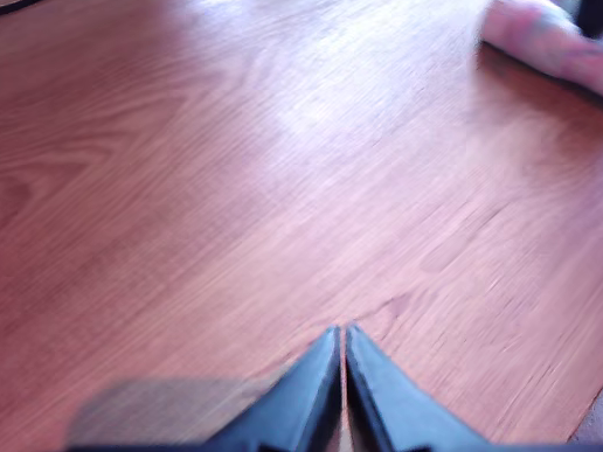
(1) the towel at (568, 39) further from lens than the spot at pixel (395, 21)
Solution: Nope
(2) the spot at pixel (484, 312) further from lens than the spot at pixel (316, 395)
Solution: Yep
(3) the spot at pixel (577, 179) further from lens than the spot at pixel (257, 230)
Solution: Yep
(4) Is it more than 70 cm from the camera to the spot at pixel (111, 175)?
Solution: Nope
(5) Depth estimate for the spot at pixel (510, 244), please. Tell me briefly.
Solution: About 29.0 cm.
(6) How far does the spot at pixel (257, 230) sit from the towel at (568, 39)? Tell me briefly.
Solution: approx 24.6 cm
